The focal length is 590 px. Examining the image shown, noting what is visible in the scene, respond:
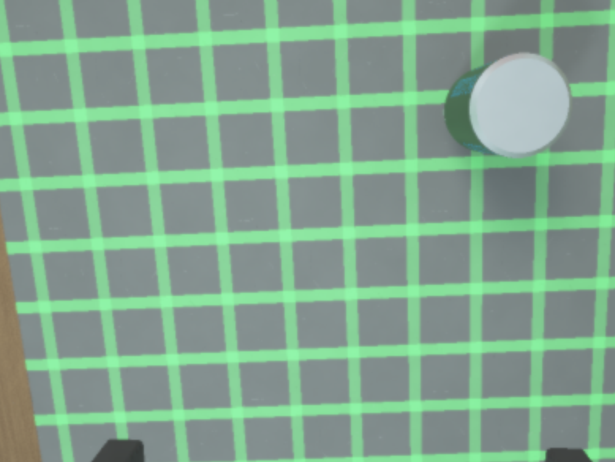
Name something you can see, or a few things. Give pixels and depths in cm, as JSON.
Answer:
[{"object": "can", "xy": [509, 106], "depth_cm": 42.3}]

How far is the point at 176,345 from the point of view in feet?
1.913

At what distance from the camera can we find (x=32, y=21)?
1.754ft

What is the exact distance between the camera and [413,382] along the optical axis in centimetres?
58.0

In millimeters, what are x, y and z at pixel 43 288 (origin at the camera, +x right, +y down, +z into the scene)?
(-256, 57, 578)

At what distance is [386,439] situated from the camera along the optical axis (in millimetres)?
592

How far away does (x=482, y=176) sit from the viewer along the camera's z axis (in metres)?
0.542

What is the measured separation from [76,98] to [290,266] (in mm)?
247

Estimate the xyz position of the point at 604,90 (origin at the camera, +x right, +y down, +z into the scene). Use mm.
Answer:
(265, -124, 524)

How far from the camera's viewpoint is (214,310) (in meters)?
0.575

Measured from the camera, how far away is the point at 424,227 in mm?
552

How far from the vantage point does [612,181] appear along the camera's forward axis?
1.763 feet
